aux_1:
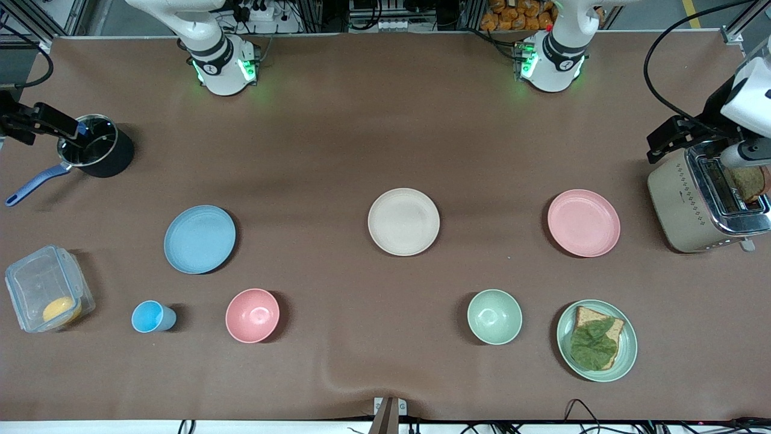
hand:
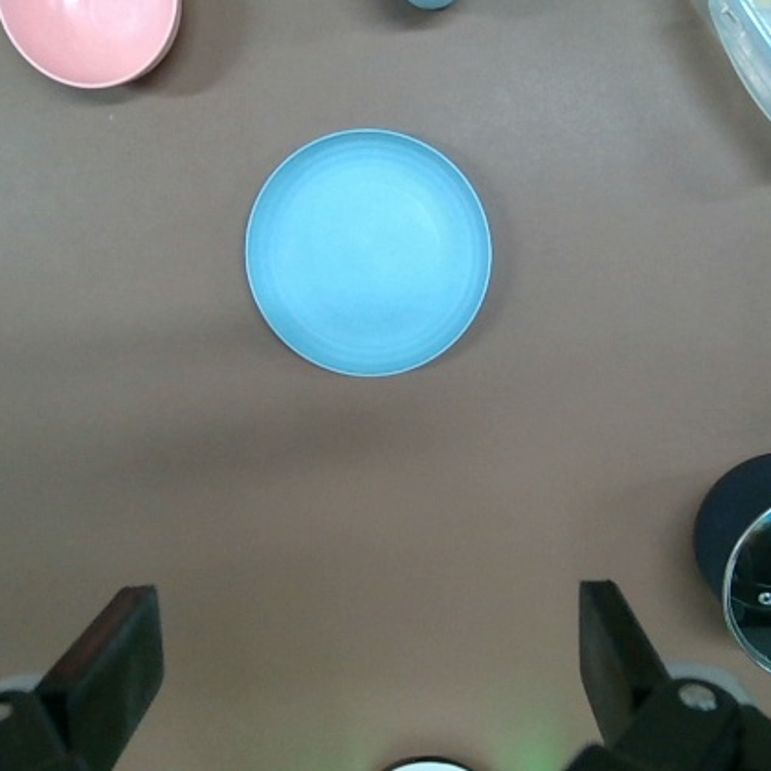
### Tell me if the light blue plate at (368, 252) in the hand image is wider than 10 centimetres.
yes

